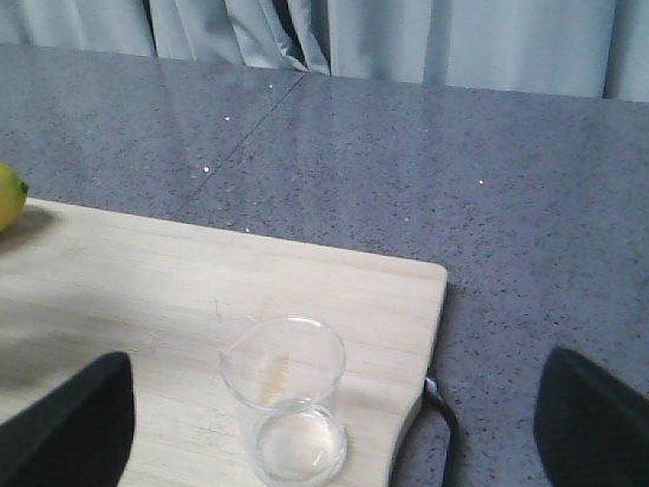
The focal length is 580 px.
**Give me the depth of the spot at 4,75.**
approx. 70.1 centimetres

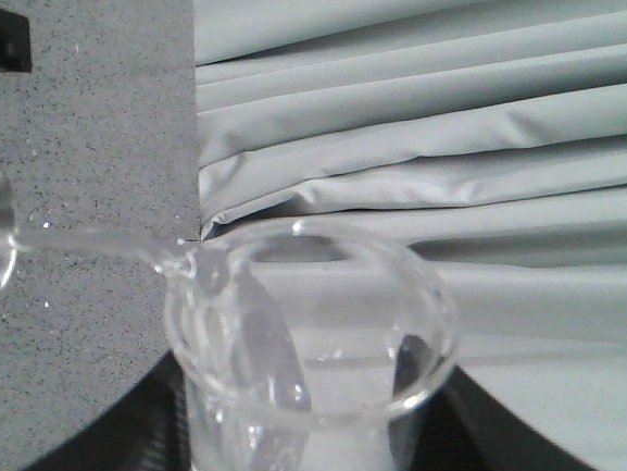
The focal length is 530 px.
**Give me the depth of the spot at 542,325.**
approx. 54.3 centimetres

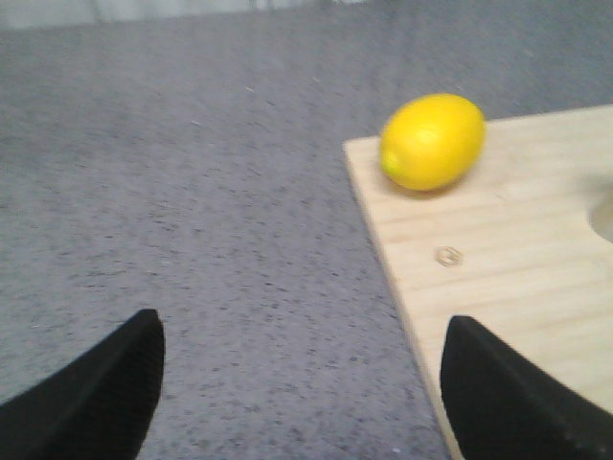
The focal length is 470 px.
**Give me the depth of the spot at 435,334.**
approx. 27.4 centimetres

